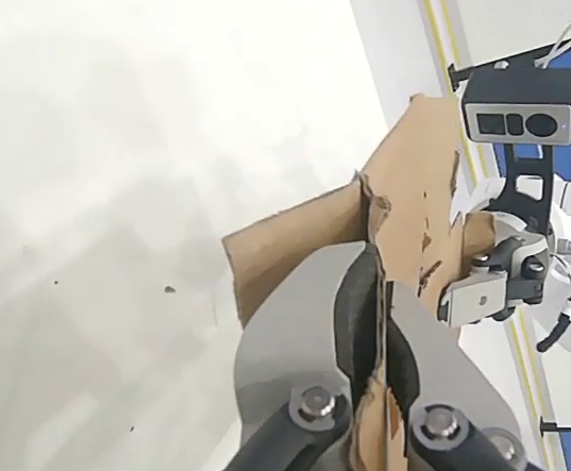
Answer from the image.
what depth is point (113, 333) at 9.8 in.
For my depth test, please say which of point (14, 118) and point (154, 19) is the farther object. Point (154, 19).
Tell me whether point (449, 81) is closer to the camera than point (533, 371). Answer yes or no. Yes.
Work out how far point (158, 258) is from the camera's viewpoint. 11.2 in.
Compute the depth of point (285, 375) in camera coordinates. 4.0 in.
